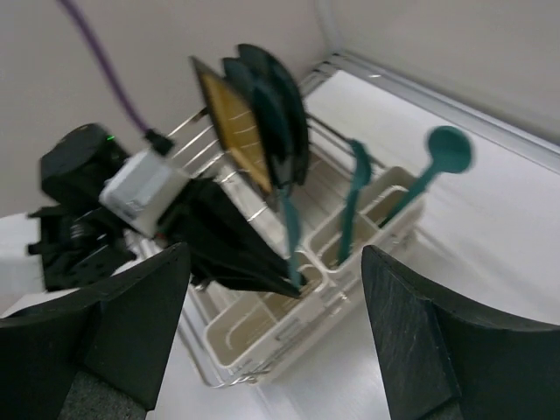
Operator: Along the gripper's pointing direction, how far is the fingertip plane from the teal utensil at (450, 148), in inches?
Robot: That'd be 5.4 in.
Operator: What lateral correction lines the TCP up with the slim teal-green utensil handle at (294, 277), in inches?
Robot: Should be 0.4 in right.
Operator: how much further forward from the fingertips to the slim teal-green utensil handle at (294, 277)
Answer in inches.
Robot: About 2.5 in along the axis.
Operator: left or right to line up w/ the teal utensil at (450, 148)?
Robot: Right, no doubt.
